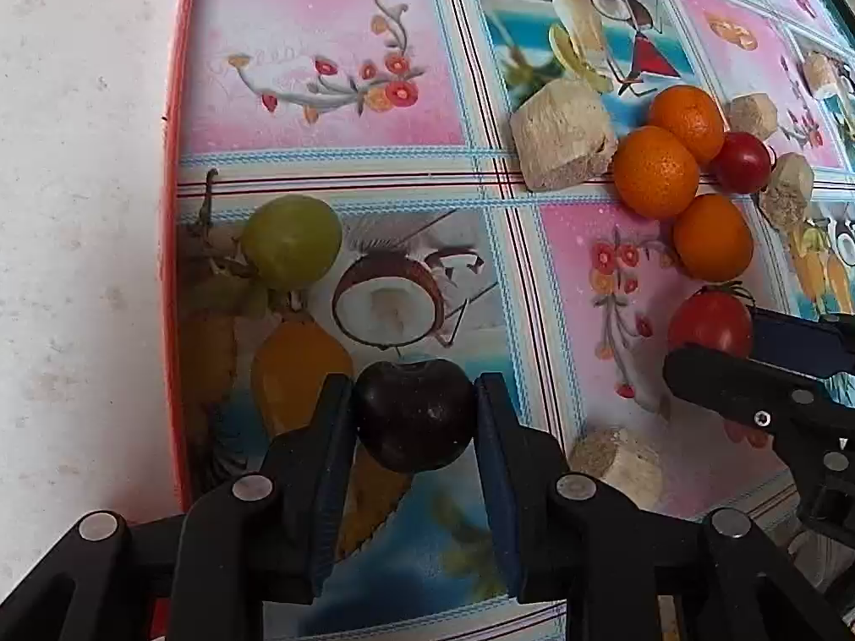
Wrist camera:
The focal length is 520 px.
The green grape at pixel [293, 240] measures 2.9 cm across.
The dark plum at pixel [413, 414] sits 10.7 cm from the camera.
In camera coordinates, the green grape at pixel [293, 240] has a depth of 13.4 cm.
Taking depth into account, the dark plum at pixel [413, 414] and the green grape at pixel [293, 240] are 5.6 cm apart.
